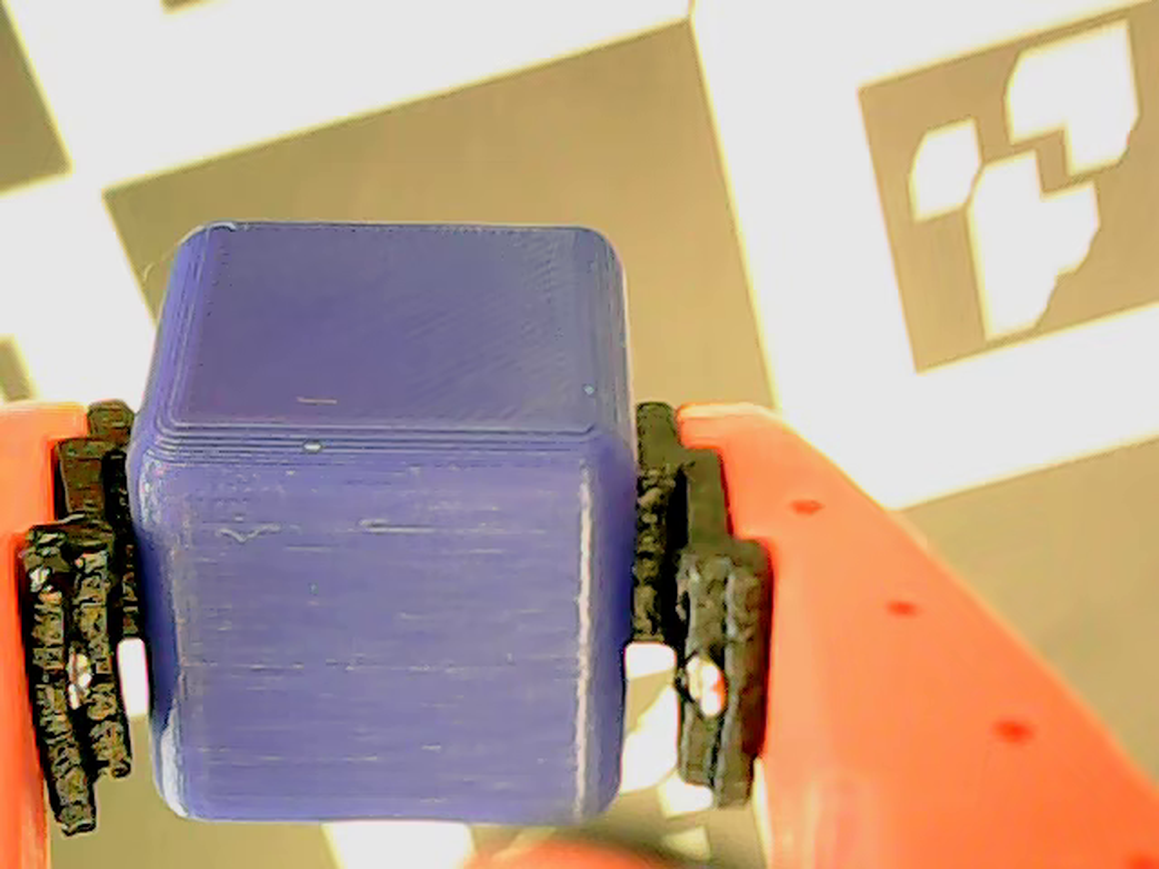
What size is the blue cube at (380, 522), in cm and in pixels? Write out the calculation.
Real size ~ 6.2 cm
Endpoints: (378, 818), (383, 226)
Size in the image = sqrt((383 - 378)**2 + (818 - 226)**2) = 592 px
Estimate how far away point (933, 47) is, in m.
0.259
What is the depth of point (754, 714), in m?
0.100
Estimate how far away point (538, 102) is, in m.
0.254
